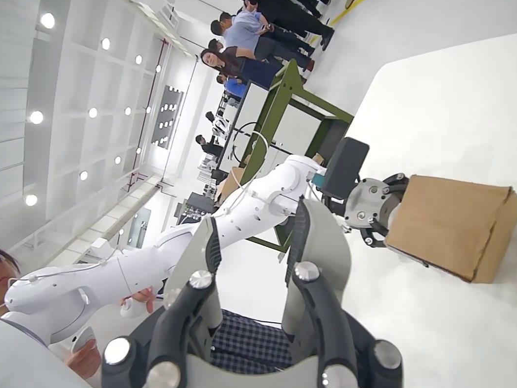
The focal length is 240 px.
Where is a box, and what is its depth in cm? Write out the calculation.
Location: (457, 226)
Opposite edges: (436, 266), (470, 182)
Span in the image = sqrt((470 - 436)^2 + (266 - 182)^2) = 91 px
Real span: about 8.2 cm
Distance = focal length * real span / span in the image = 240 * 8.2 / 91 = 21.6 cm
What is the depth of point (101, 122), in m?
4.74
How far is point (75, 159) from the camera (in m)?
4.43
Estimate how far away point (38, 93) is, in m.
3.39
